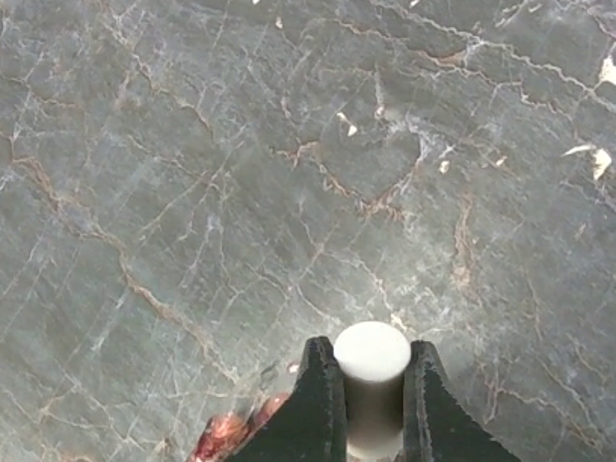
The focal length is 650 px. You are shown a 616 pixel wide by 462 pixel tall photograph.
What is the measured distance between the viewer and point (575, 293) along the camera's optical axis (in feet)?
0.525

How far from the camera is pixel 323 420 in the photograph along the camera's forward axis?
0.094 meters

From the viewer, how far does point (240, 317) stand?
200 millimetres

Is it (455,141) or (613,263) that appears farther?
(455,141)

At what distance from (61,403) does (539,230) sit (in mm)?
162

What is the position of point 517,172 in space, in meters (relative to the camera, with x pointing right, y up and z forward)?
(0.057, 0.016, 0.174)

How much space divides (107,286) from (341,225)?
0.084 meters

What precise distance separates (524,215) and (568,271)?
0.019 m

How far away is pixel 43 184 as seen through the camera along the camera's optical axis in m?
0.246

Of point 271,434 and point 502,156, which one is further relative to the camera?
point 502,156

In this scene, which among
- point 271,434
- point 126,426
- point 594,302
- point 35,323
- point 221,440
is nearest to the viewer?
point 271,434

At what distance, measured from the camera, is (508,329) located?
16.5 cm

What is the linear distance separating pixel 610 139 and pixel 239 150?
11.2cm

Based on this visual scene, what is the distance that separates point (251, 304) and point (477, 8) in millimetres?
110

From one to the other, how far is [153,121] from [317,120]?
6.1 centimetres

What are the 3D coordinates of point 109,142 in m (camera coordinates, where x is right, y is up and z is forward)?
(-0.067, 0.030, 0.238)

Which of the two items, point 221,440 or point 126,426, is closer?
point 221,440

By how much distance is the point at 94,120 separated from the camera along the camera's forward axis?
24.3 cm

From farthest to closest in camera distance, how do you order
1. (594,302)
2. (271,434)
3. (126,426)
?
(126,426) → (594,302) → (271,434)

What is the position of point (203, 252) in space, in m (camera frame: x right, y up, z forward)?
(-0.032, -0.007, 0.211)

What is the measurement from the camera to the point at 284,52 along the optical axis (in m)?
0.215

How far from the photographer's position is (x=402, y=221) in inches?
7.28

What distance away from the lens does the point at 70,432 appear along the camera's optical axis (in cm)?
21.8
